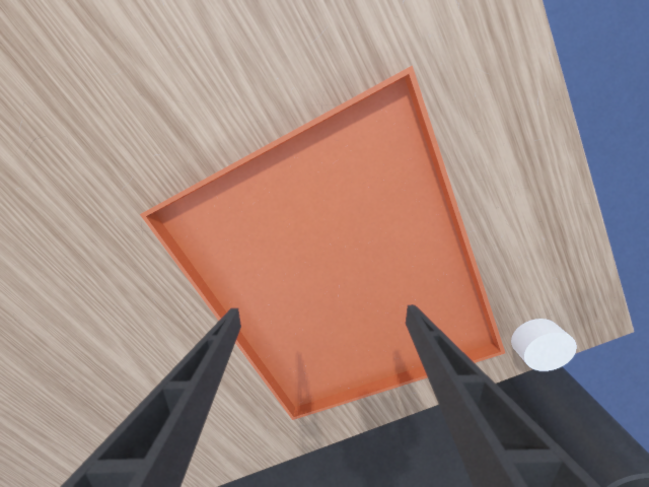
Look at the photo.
distance camera the cylinder at pixel 543,344
a) 9.8 inches
b) 14.8 inches
c) 6.5 inches
a) 9.8 inches
depth check: the surface at 285,47 vs the surface at 470,344, which is farther
a) the surface at 470,344
b) the surface at 285,47
a) the surface at 470,344
what is distance of the tray at pixel 335,251 to the camera
a) 20.9 inches
b) 14.1 inches
c) 9.5 inches
c) 9.5 inches
What's the depth of the surface at 328,246 in this frame?
a) 2.6 inches
b) 1.4 inches
c) 9.5 inches
d) 5.0 inches
c) 9.5 inches
